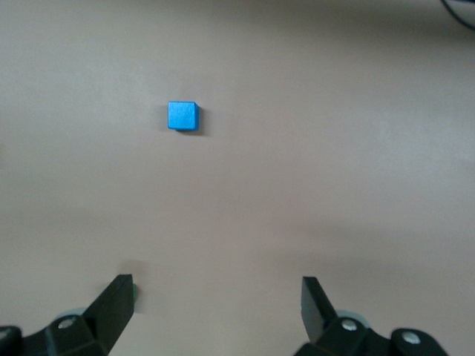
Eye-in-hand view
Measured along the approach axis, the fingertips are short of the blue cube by 371 mm.
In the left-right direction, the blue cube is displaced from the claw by 86 mm to the left.
